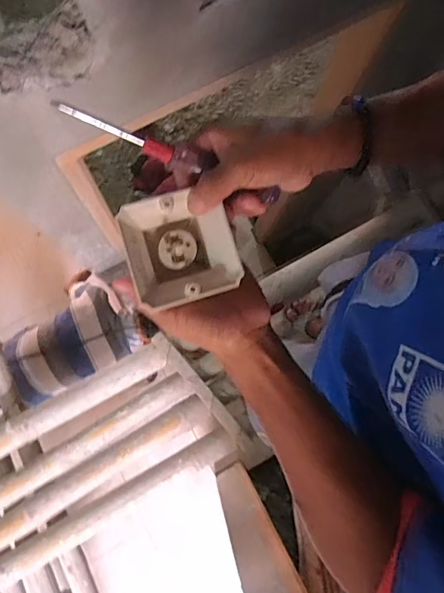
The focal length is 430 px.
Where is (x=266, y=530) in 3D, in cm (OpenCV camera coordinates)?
(15.9, 88.0, 178.2)

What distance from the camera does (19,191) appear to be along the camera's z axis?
0.854 metres

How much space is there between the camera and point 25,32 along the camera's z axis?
1.952ft

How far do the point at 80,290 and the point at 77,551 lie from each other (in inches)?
39.64

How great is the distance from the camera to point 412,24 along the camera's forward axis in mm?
1385

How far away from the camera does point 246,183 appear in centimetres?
33.6

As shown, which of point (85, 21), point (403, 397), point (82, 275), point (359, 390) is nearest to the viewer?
point (403, 397)

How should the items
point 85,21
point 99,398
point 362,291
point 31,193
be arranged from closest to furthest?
point 362,291 → point 85,21 → point 31,193 → point 99,398

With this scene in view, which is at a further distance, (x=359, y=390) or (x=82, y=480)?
(x=82, y=480)

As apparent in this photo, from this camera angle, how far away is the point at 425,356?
1.030 feet

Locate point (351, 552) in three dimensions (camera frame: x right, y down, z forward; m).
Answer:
(0.095, 0.190, 0.361)

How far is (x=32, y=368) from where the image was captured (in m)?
1.770

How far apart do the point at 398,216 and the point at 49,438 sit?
1327 millimetres

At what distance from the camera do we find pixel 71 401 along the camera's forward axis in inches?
52.58

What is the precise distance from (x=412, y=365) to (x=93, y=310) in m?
1.674

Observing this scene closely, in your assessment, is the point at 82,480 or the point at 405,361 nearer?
the point at 405,361

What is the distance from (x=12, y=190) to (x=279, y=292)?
0.883 metres

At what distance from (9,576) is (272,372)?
136.4 centimetres

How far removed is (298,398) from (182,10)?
0.613 metres

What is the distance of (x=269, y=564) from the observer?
153.4 cm

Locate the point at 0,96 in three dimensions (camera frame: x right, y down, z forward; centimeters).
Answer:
(-33.2, -30.0, 58.6)

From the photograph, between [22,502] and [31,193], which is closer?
[31,193]

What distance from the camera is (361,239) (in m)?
1.429
